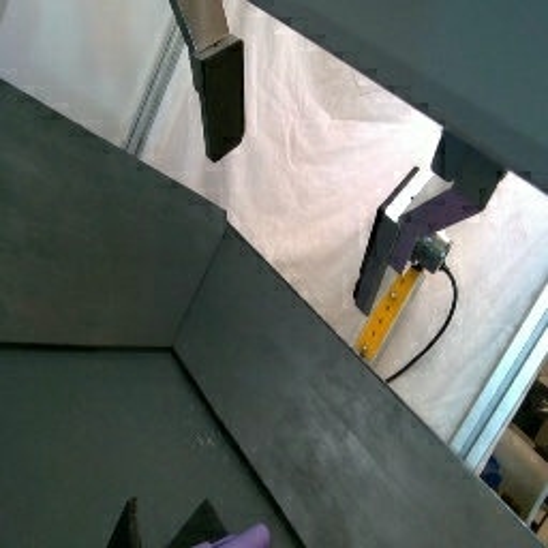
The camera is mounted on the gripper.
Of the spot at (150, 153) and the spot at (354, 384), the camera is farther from the spot at (150, 153).
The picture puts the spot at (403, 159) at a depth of 601 mm.
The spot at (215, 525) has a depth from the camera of 284 mm.
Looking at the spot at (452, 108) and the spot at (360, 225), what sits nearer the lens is the spot at (452, 108).
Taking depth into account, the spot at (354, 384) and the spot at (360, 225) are 231 mm apart.
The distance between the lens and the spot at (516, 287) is 492 mm.
